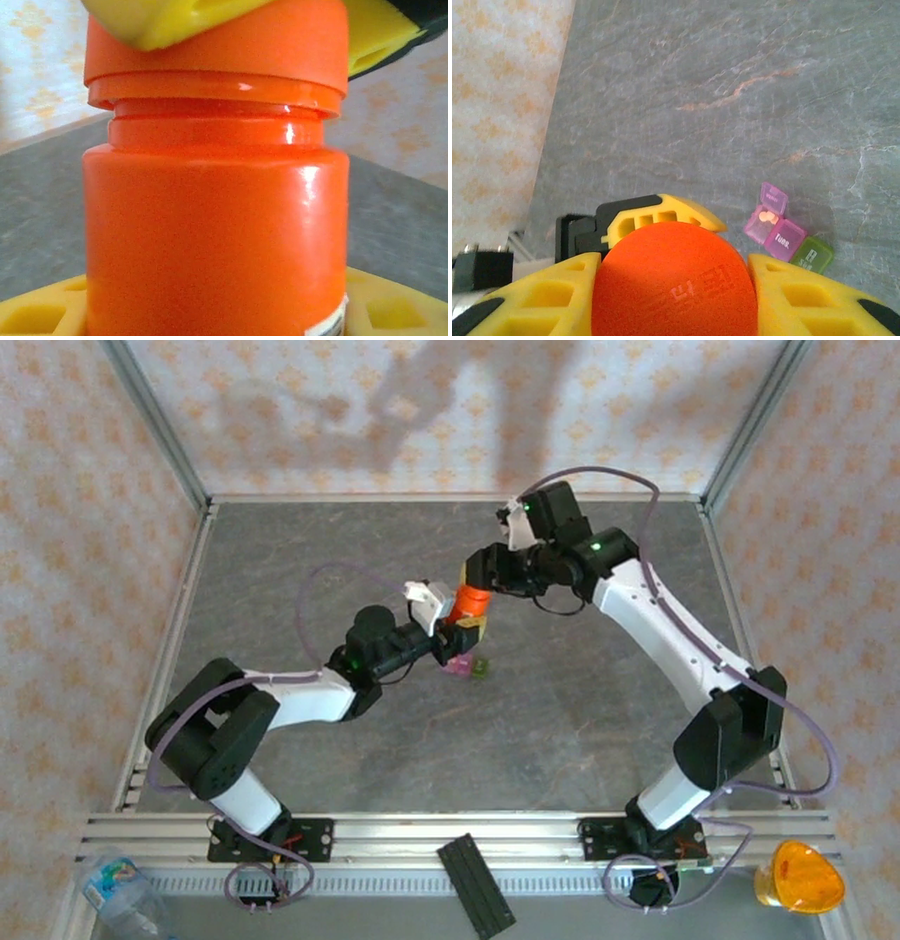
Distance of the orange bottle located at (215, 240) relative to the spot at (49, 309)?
The distance is about 42 mm.
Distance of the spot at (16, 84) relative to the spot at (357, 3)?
The distance is about 526 mm.
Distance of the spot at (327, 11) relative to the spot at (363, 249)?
The distance is about 388 mm.
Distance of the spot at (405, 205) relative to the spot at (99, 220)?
The distance is about 510 mm.
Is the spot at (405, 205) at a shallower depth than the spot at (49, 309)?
nope
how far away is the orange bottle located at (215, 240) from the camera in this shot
51 mm from the camera.
